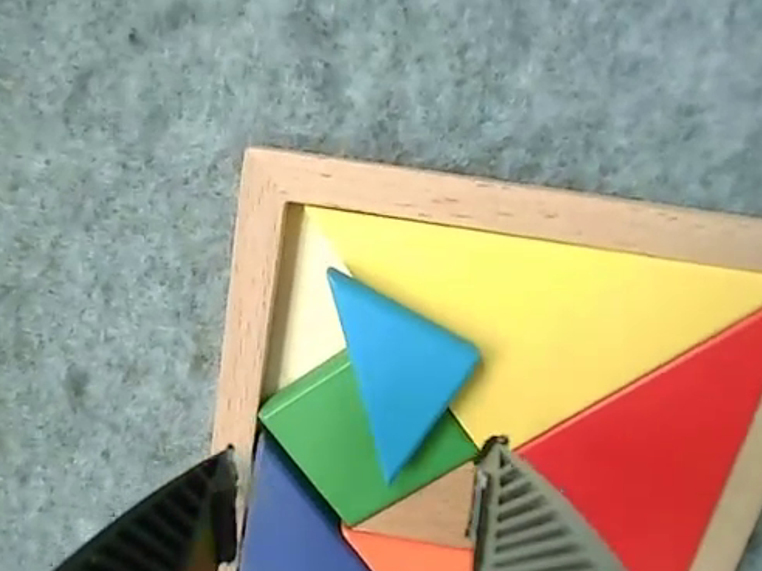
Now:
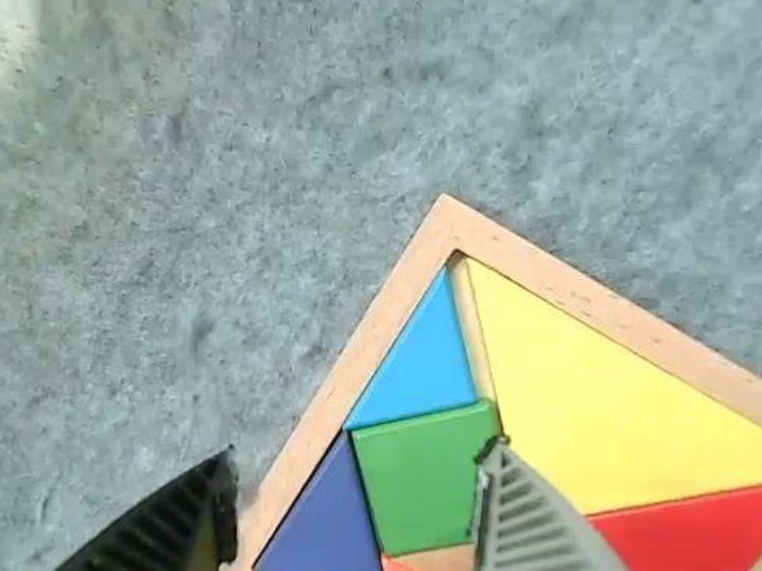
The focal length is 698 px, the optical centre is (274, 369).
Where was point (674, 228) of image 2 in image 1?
[521, 76]
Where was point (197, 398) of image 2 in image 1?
[107, 453]
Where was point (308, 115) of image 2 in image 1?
[76, 118]
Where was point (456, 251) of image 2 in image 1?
[289, 204]
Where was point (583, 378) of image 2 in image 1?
[482, 287]
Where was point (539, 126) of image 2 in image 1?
[321, 24]
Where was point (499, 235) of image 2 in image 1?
[326, 170]
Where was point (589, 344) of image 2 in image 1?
[473, 248]
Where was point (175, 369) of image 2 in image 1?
[73, 432]
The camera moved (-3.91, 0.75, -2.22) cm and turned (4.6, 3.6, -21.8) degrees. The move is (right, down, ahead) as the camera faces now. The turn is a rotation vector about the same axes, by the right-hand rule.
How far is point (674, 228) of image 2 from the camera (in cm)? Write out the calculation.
In image 1: (521, 76)
Lens distortion: small
Corrected for the turn = (521, 76) rotated by (-4.6, -3.6, 21.8) degrees = (544, 243)
Parallax in x = 544 − 674 = -130 px
Pixels from centre = 544 − 274 = 270 px
Depth = (focal length × move right − pixels from centre × move ahead) ÷ parallax = (698 × (-3.91) − 270 × (-2.22)) ÷ (-130) = (-2729.18 − (-599.4)) ÷ (-130) = -2129.78 ÷ (-130) = 16.4 cm
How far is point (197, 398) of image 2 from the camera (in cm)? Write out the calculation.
In image 1: (107, 453)
Lens distortion: small
Corrected for the turn = (107, 453) rotated by (-4.6, -3.6, 21.8) degrees = (28, 432)
Parallax in x = 28 − 197 = -169 px
Pixels from centre = 28 − 274 = -246 px
Depth = (focal length × move right − pixels from centre × move ahead) ÷ parallax = (698 × (-3.91) − (-246) × (-2.22)) ÷ (-169) = (-2729.18 − 546.12) ÷ (-169) = -3275.3 ÷ (-169) = 19.4 cm
